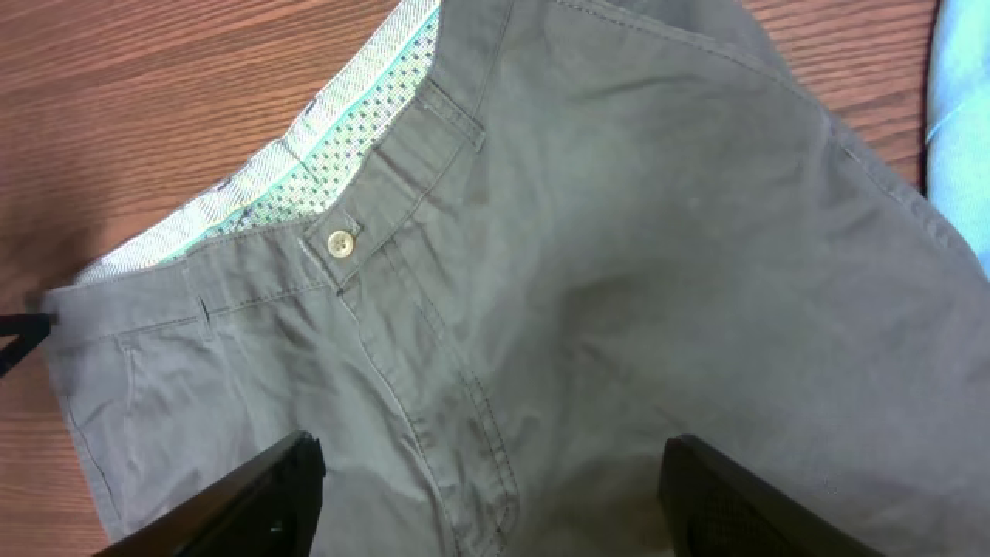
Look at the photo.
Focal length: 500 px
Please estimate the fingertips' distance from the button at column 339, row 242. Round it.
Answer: Around 8 inches to the button at column 339, row 242.
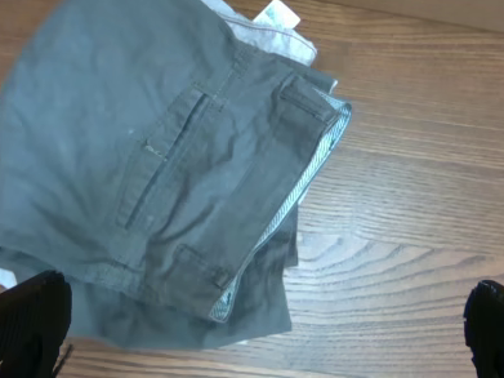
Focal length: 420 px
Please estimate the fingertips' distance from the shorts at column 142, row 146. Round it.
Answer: Around 10 inches to the shorts at column 142, row 146.
